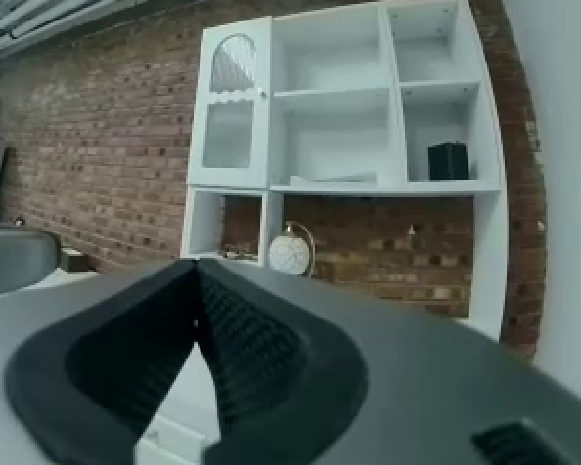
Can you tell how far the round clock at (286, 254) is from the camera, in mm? 941
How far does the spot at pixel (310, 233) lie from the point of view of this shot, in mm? 1225
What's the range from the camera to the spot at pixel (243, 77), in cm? 93.3
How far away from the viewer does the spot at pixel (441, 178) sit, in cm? 90.5
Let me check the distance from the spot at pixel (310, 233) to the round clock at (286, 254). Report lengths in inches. 12.0
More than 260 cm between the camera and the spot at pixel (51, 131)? no
